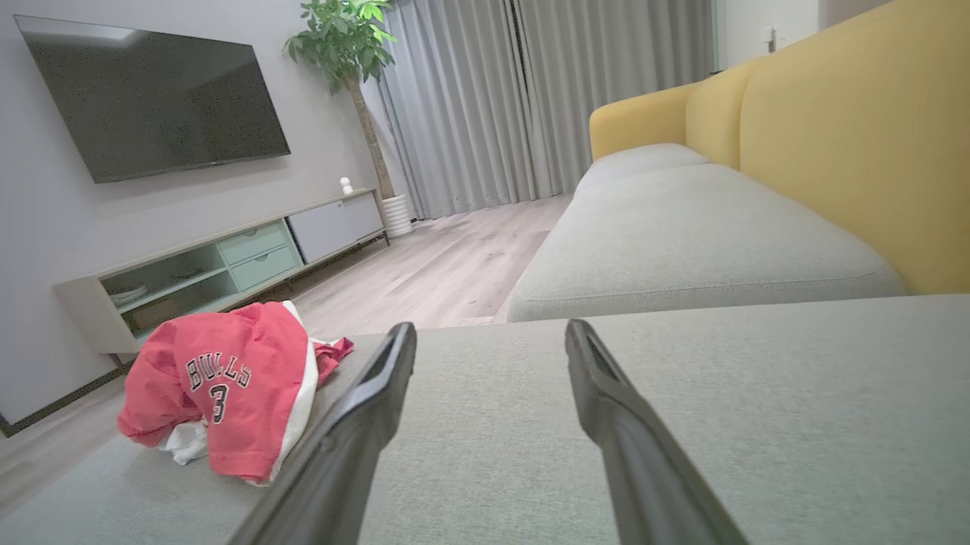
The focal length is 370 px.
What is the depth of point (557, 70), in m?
3.16
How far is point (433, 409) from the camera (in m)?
0.33
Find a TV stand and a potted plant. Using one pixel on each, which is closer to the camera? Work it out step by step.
TV stand: at (227, 265), depth ≈ 193.9 cm
Potted plant: at (344, 46), depth ≈ 280.8 cm
Compare the depths: 193.9 < 280.8
Closer: TV stand
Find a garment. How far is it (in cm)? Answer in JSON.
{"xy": [227, 385], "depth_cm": 31.3}
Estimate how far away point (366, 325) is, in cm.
161.1
